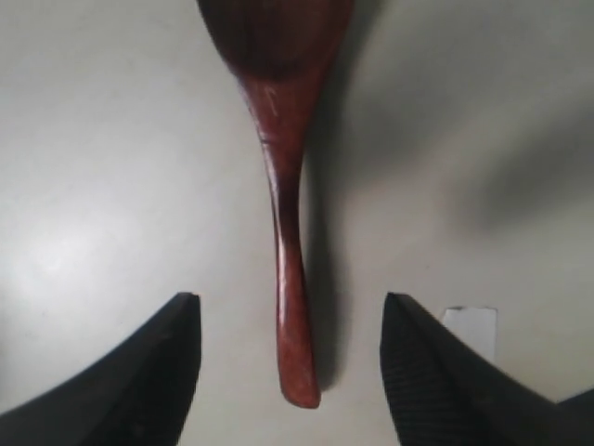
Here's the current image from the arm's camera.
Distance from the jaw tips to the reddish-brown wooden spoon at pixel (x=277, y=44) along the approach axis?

around 1.5 cm

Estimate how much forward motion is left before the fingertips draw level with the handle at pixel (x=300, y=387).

around 3.2 cm

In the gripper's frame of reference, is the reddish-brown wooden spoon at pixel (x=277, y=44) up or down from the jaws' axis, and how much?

6.9 cm up

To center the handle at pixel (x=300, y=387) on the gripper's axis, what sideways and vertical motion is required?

0.2 cm right; 4.9 cm down

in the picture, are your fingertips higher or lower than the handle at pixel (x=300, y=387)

higher

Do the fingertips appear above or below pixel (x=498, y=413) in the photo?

above

